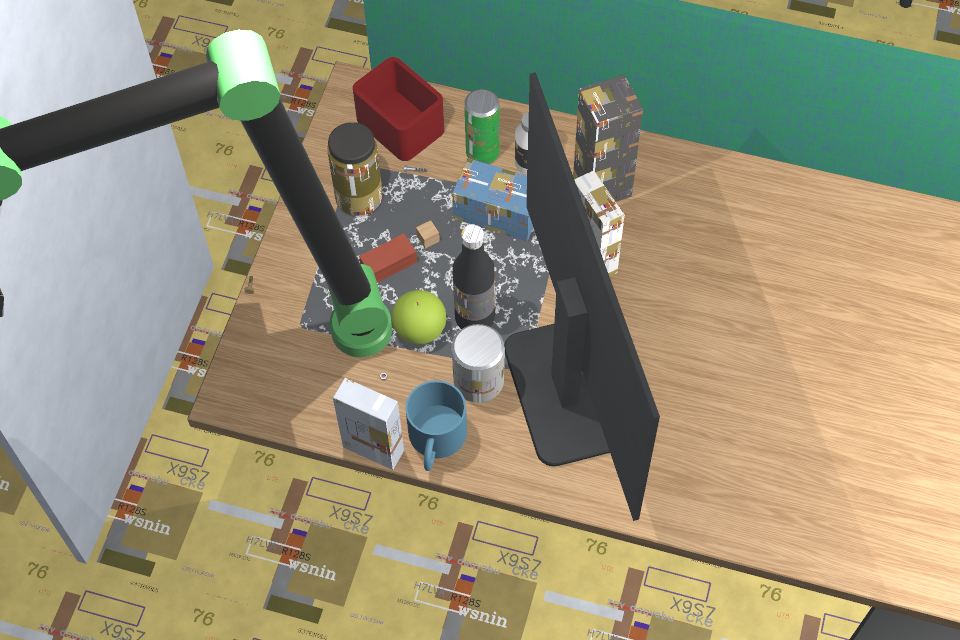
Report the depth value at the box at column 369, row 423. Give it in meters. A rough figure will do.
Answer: About 2.2 m.
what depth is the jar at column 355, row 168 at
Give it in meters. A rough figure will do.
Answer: About 2.4 m.
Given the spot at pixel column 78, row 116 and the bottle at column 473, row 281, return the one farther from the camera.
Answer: The bottle at column 473, row 281.
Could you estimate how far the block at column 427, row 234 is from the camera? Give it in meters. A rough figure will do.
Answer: About 2.4 m.
